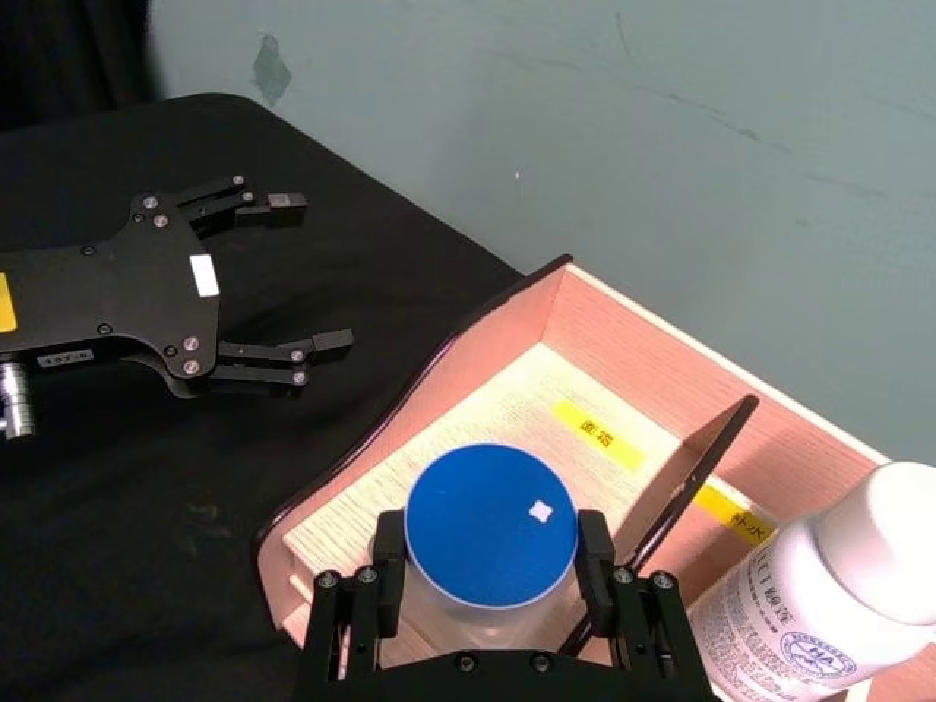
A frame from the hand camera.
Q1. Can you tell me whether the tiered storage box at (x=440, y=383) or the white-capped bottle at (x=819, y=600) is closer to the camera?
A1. the white-capped bottle

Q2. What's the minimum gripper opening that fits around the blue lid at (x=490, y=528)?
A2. 5 centimeters

